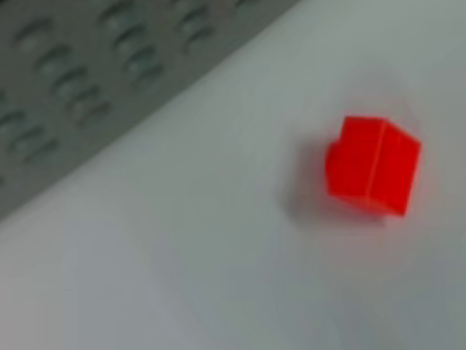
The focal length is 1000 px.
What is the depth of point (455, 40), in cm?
20.6
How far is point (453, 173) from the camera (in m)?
0.20
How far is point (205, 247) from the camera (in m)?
0.20
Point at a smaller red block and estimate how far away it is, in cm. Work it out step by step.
Pixel: (370, 168)
Opposite edges: (361, 208), (380, 118)
Apparent span = sqrt((380 - 361)^2 + (208 - 118)^2) = 92 px
Real span ≈ 1.7 cm
Distance from the camera = focal length * real span / apparent span = 1000 * 1.7 / 92 = 18.5 cm
